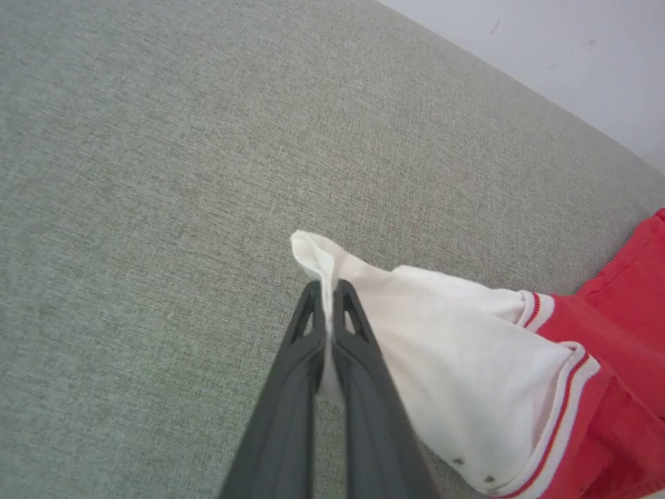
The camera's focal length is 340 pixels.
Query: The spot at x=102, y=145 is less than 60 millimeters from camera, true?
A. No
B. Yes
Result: A
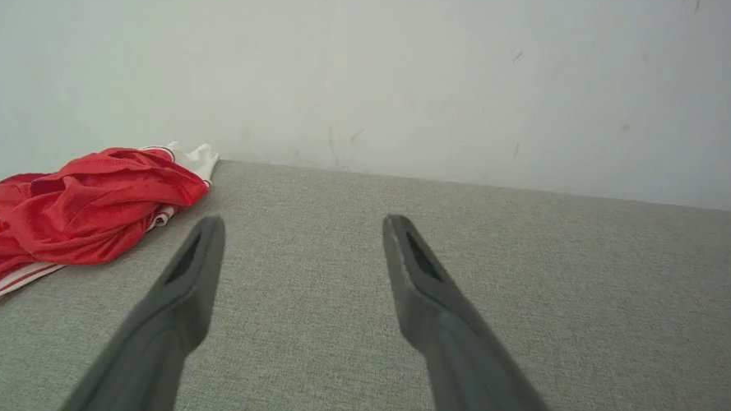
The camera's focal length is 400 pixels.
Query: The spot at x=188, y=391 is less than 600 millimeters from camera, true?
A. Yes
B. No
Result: A
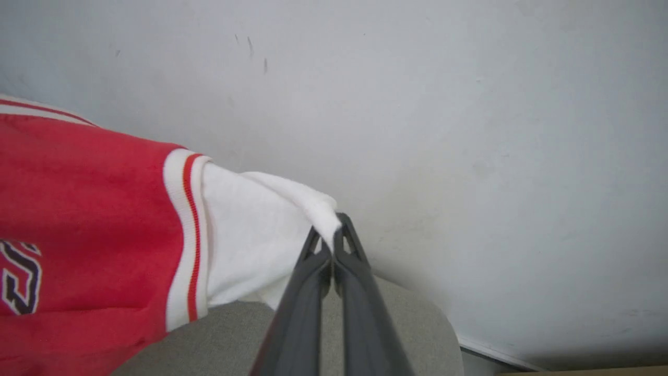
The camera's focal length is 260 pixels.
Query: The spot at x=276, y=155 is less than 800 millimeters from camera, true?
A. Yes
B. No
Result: A
